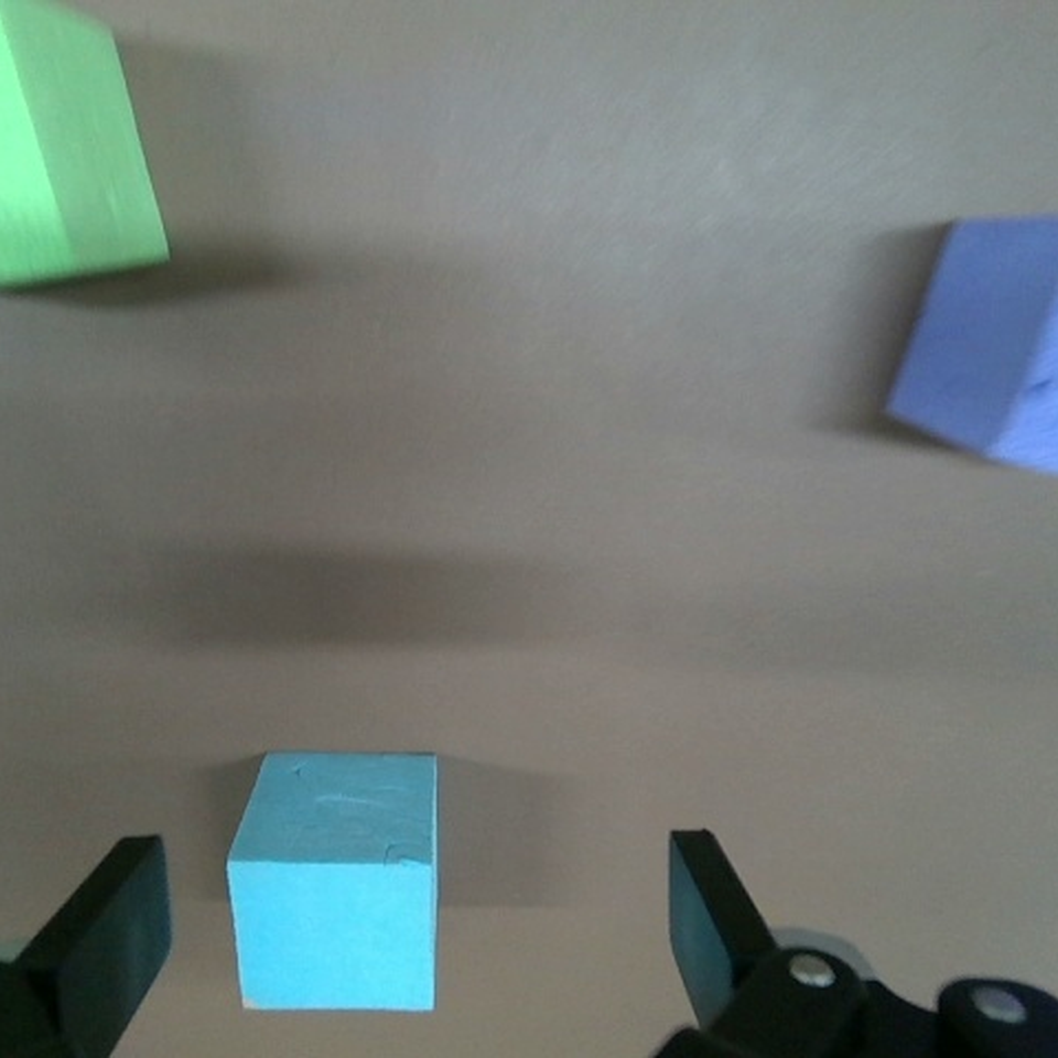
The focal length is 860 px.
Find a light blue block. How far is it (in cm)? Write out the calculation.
Pixel: (331, 865)
Opposite edges: (332, 754), (332, 1008)
Size in pixels = 1008 - 754 = 254 px
Real size ≈ 7.9 cm
Depth = focal length × real size / size in pixels = 860 × 7.9 / 254 = 26.7 cm
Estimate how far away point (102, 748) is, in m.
0.30
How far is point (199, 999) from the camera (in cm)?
34.3
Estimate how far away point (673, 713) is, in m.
0.30
